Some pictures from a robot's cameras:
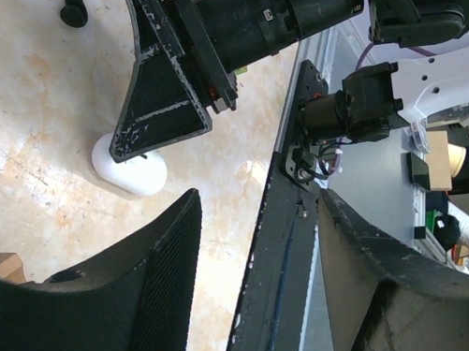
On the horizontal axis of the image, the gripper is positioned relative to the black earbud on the right.
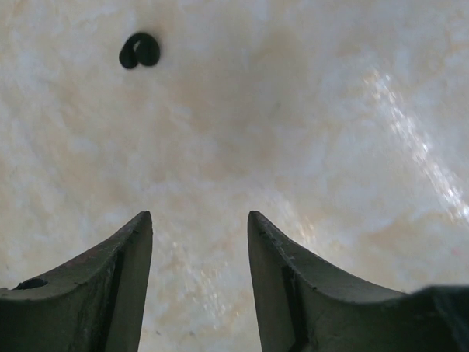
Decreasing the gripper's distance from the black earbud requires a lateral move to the left.
